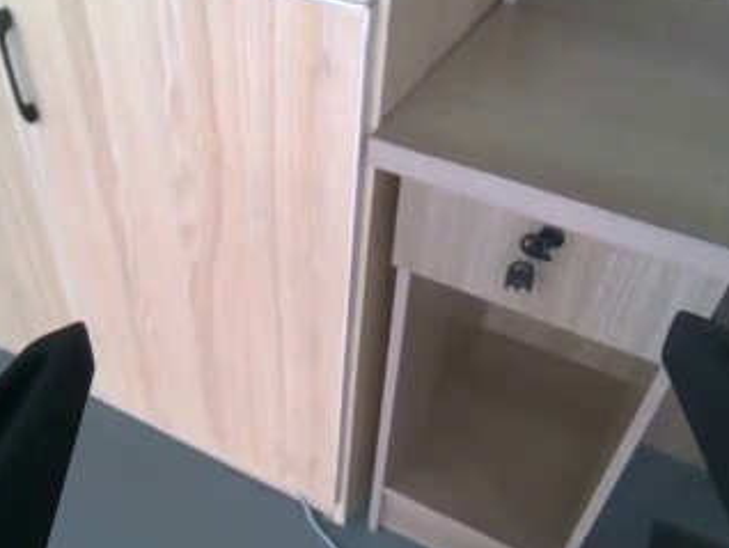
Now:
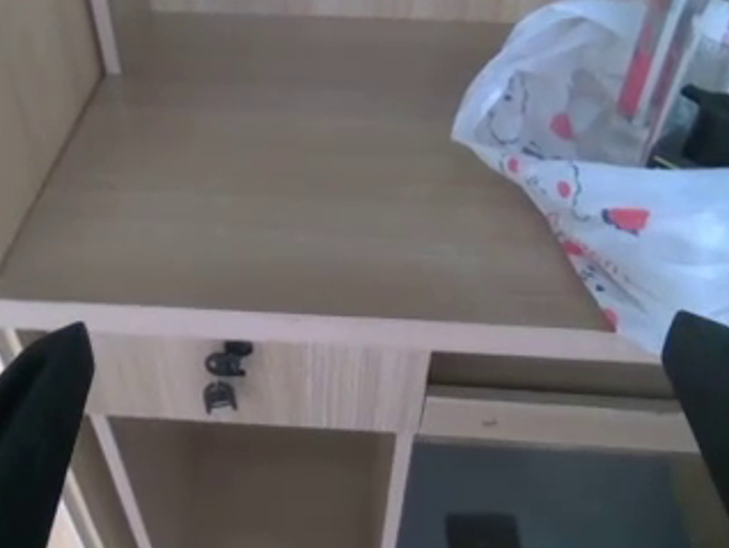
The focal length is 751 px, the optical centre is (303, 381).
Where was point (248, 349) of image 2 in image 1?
[560, 240]
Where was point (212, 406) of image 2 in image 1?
[509, 284]
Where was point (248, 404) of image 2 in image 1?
[541, 292]
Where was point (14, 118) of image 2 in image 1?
[434, 6]
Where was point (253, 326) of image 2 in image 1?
[575, 216]
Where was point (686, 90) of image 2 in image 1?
out of view
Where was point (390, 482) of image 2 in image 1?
[633, 423]
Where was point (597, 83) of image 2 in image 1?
out of view
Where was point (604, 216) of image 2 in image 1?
out of view
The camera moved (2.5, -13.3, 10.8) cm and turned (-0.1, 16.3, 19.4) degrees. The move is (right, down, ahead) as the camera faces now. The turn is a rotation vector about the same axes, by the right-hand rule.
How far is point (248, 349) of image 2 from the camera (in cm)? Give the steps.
Same point in image 1: (560, 240)
Lens distortion: small
Corrected for the turn = (560, 240) rotated by (0.1, -16.3, -19.4) degrees = (283, 206)
Shift in y = 206 - 349 = -143 px
Pixels from centre = 206 - 381 = -175 px
Depth = (focal length * move down - pixels from centre * move ahead) / shift = (751 * (-13.3) - (-175) * 10.8) / (-143) = (-9988.3 - (-1890)) / (-143) = -8098.3 / (-143) = 56.6 cm
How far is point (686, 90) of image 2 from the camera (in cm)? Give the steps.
Same point in image 1: out of view, so can't triangulate
Depth ~ 47.7 cm
